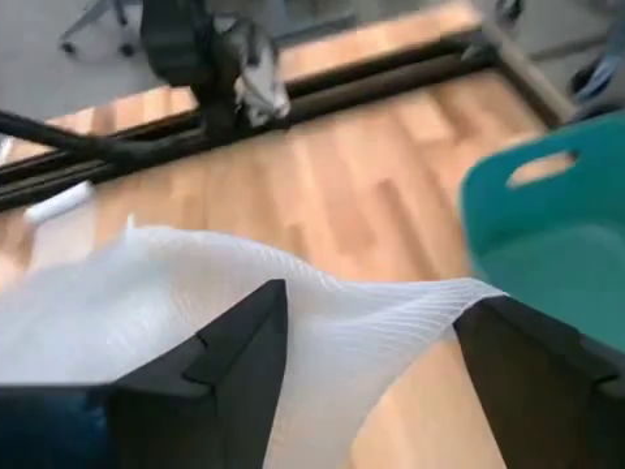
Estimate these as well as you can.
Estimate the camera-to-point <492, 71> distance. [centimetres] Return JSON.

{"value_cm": 54.4}

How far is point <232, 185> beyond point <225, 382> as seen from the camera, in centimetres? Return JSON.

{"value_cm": 45.8}

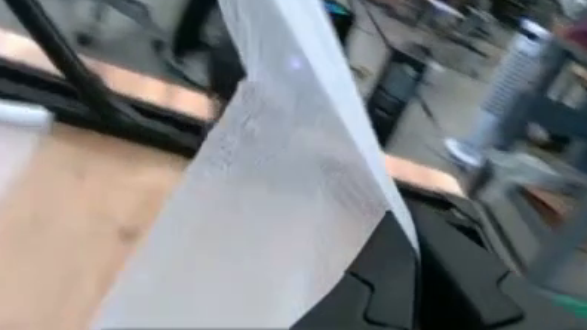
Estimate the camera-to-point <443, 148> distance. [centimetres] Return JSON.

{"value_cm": 287.9}

